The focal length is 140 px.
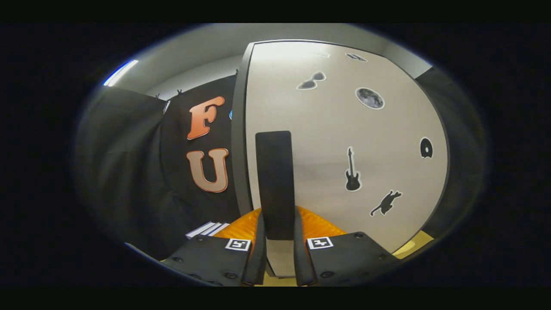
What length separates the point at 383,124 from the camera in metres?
0.156

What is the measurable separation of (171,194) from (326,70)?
1.191 m

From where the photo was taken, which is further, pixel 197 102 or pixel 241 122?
pixel 197 102

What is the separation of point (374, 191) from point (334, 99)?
0.154 metres

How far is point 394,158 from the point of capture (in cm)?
15.1

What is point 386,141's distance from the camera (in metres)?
0.155

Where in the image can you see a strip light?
(120, 72)

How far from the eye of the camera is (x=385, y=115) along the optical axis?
15.5 centimetres

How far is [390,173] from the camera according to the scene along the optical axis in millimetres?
152

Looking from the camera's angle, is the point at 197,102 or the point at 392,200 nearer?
the point at 392,200

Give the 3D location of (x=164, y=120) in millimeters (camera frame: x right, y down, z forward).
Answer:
(-1040, -416, 915)

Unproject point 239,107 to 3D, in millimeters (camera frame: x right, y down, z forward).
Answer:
(-56, -87, 184)

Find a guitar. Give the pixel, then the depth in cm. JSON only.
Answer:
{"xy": [350, 173], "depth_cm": 16.0}

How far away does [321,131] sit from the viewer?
167 millimetres

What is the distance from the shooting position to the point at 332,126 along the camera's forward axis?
166 mm

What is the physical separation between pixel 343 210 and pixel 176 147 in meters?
1.157

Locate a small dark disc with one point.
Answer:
(425,148)

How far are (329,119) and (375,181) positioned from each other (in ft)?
0.374

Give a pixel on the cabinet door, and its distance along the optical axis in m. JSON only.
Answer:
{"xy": [327, 129], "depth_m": 0.166}

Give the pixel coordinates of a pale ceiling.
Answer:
[206, 60]

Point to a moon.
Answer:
(369,98)

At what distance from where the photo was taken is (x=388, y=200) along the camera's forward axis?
0.151m
